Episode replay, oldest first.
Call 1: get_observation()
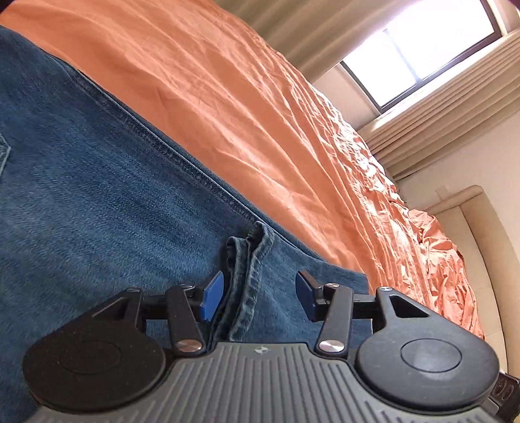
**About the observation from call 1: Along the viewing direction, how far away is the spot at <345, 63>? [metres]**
1.46

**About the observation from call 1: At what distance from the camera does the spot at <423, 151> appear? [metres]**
1.75

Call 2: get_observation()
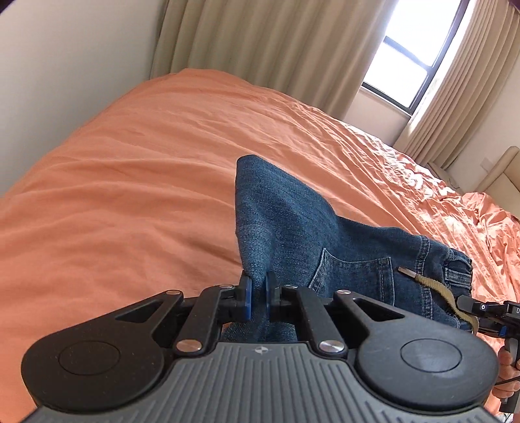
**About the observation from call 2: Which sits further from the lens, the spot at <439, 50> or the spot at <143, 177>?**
spot at <439, 50>

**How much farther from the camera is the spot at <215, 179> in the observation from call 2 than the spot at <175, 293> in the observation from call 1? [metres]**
0.33

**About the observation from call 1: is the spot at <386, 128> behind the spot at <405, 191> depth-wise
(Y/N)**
N

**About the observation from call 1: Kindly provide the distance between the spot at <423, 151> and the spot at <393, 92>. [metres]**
0.58

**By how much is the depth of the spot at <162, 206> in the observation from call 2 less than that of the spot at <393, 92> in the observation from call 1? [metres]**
1.26

